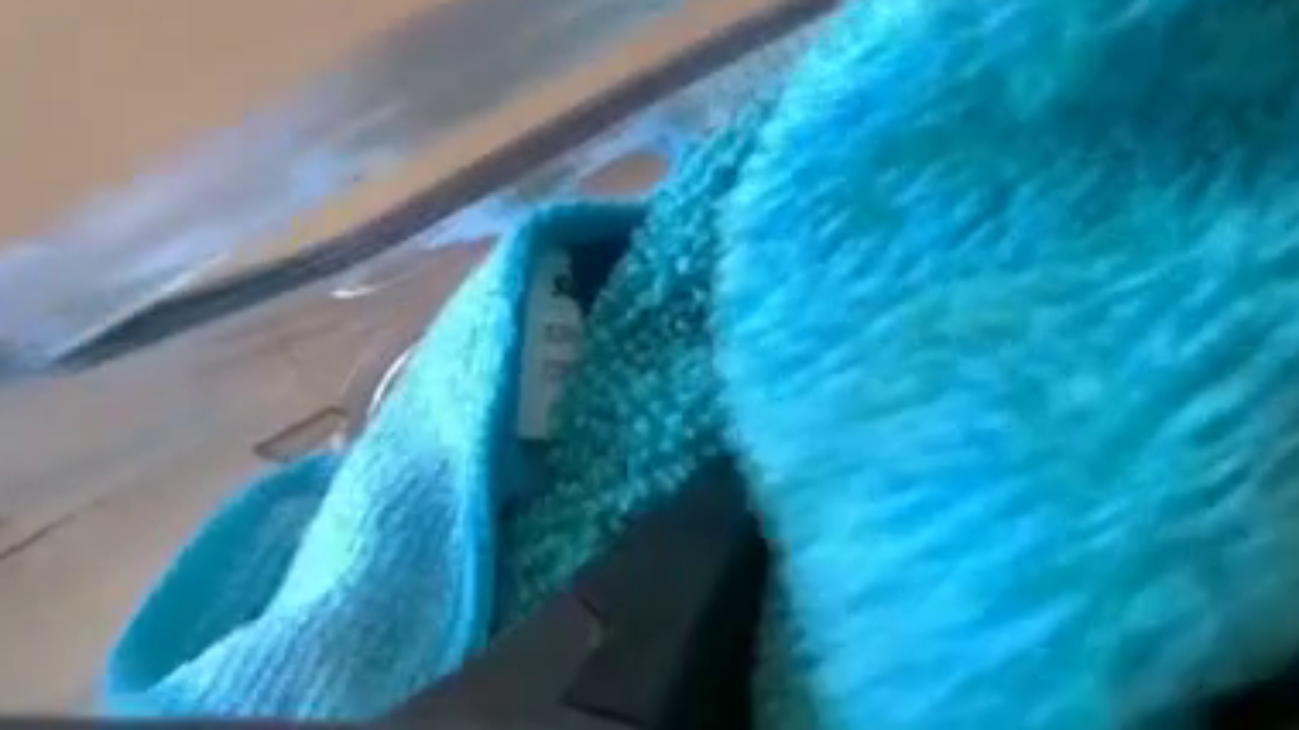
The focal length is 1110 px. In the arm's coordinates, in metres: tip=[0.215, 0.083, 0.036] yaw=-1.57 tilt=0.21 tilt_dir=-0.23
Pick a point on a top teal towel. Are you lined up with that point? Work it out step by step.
Top teal towel: at (1170, 275)
Spot straight below the gripper: (902, 508)
Offset right in the image ≈ 0.011 m
Offset up in the image ≈ 0.027 m
Image right, in the arm's axes = (cos(yaw), sin(yaw)) = (cos(-1.57), sin(-1.57)) = (0.001, -1.000)
Image up, in the arm's axes = (-sin(yaw), cos(yaw)) = (1.000, 0.001)
Move = offset right · image right + offset up · image up = 0.011 · (0.001, -1.000) + 0.027 · (1.000, 0.001) = (0.027, -0.011) m
Target = tip + move = (0.215, 0.083) + (0.027, -0.011) = (0.242, 0.072) m
Length of the move = √(0.027² + (-0.011)²) = 0.029 m
Lined up (within 0.02 m)? 0.029 ≥ 0.02, so no
